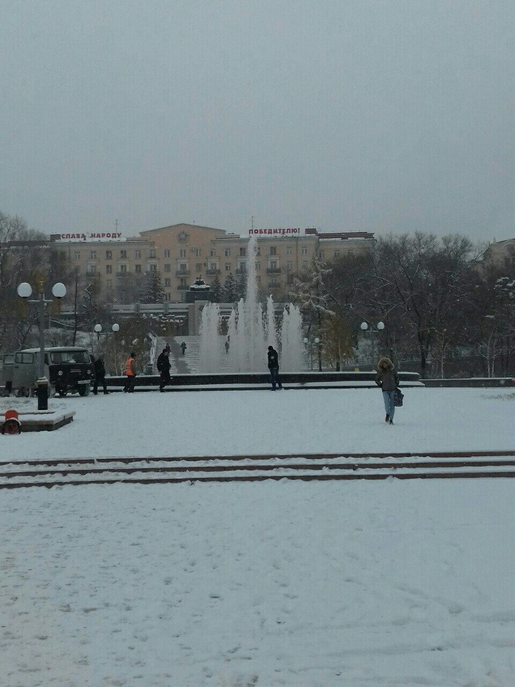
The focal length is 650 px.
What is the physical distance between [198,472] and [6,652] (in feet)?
18.3

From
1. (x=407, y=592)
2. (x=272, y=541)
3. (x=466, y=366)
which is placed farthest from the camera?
(x=466, y=366)

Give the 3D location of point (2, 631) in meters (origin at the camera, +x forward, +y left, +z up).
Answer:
(4.28, 1.67, -1.88)

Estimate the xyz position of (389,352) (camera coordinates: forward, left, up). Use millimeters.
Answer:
(48844, -9876, -661)

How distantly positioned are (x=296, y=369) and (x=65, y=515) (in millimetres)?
26905

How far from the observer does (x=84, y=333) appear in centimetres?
7456

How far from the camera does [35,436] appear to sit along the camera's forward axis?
43.7ft

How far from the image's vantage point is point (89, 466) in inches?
395

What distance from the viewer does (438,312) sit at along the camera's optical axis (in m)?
46.6

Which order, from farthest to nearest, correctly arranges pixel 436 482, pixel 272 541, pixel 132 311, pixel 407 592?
pixel 132 311 → pixel 436 482 → pixel 272 541 → pixel 407 592

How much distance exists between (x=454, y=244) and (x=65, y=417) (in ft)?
147

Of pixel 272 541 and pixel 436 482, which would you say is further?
pixel 436 482

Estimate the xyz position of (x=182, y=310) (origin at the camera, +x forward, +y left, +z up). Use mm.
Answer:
(77688, 8953, 3919)

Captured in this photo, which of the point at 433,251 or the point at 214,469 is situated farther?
the point at 433,251

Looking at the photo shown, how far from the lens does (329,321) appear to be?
149ft

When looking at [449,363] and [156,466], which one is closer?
[156,466]

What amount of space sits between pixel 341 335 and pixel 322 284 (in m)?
7.67

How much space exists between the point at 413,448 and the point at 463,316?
41415 mm

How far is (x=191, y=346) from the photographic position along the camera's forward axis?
59.5 metres

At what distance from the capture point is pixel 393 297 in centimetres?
5072

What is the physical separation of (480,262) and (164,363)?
33.1 metres

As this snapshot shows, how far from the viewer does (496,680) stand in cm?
357

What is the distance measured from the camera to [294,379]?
86.4 feet
